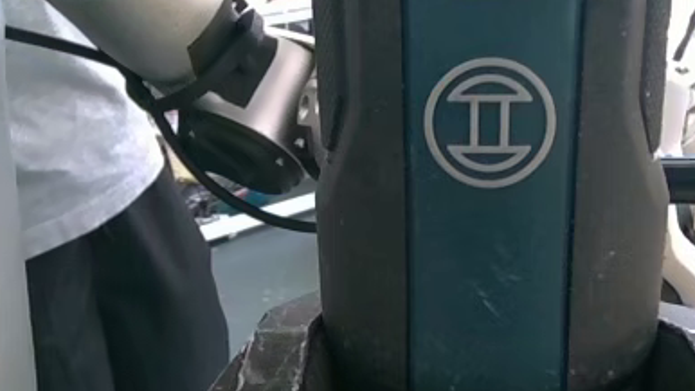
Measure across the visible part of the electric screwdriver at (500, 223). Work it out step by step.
Physical size ≈ 3.5 cm
Opposite edges: (319, 223), (665, 223)
Size in pixels = 665 - 319 = 346 px
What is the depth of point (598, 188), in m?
0.066
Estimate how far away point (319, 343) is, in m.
0.078
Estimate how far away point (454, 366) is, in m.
0.071
